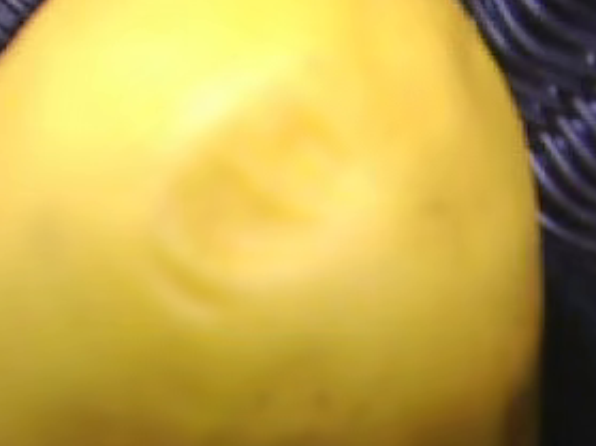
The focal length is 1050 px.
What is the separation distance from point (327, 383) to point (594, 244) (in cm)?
10.8

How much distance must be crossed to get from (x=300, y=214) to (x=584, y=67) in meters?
0.092

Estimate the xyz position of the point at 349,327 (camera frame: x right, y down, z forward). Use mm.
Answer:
(4, 8, 82)

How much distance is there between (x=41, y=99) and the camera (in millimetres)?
85

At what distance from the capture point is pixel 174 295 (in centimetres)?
8.0

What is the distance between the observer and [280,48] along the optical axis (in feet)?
0.270

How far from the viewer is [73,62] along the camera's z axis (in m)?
0.085

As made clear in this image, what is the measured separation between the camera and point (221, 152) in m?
0.080

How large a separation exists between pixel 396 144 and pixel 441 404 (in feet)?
0.070

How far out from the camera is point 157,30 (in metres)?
0.084

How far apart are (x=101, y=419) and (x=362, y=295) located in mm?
23

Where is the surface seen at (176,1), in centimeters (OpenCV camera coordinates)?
(-1.0, -1.8, 8.5)

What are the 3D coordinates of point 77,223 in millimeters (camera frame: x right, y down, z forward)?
(-17, 0, 81)

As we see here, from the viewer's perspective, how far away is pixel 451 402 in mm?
89

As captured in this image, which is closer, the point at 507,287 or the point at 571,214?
the point at 507,287

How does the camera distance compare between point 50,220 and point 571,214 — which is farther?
point 571,214

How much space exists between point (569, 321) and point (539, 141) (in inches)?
2.91

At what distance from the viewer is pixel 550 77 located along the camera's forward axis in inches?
6.54

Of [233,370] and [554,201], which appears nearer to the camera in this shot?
[233,370]

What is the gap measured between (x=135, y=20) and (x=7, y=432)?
3.5 centimetres

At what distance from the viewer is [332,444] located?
0.275 ft
